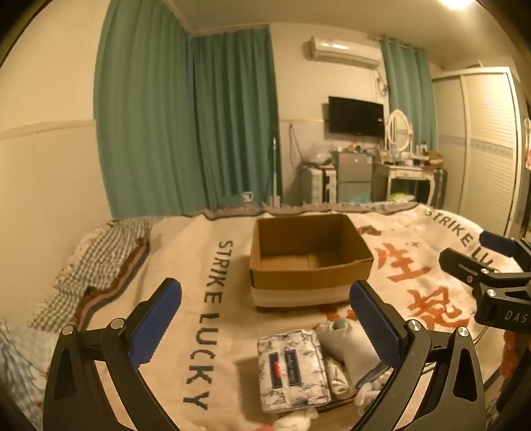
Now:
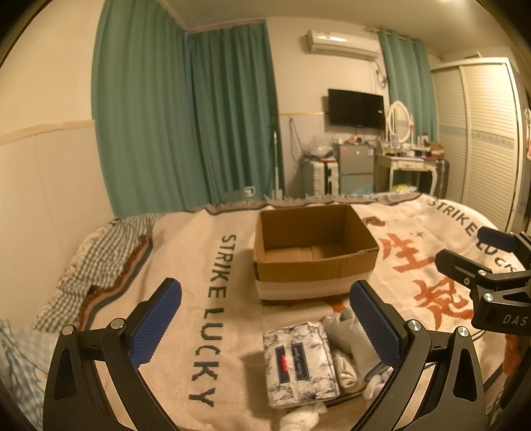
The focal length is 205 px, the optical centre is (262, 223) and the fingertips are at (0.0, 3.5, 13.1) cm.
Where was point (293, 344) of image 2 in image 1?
[286, 351]
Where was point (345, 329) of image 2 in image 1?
[338, 337]
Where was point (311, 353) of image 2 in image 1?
[304, 360]
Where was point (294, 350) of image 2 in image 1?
[287, 357]
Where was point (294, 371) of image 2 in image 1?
[287, 377]
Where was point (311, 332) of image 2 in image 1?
[304, 339]
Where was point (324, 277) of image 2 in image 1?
[318, 286]
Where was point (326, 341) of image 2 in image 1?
[319, 349]
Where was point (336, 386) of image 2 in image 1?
[327, 392]
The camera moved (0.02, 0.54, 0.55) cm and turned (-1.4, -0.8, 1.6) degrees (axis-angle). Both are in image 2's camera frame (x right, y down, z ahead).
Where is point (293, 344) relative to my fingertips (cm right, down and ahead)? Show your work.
Same point in image 1: (286, 351)
Lens distortion: too large to triangulate
Depth by eye ≈ 22.1 cm
Right of the camera ≈ 3.8 cm
Down from the camera ≈ 15.1 cm
From the fingertips = (right, down, depth) - fingertips = (3.8, 15.1, 22.1) - (0.0, 3.5, 13.1) = (3.8, 11.6, 9.0) cm
Between the fingers? no
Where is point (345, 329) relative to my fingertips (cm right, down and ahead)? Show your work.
Same point in image 1: (338, 337)
Lens distortion: too large to triangulate
Depth by eye ≈ 22.5 cm
Right of the camera ≈ 10.7 cm
Down from the camera ≈ 13.9 cm
From the fingertips = (right, down, depth) - fingertips = (10.7, 13.9, 22.5) - (0.0, 3.5, 13.1) = (10.7, 10.4, 9.4) cm
Between the fingers? no
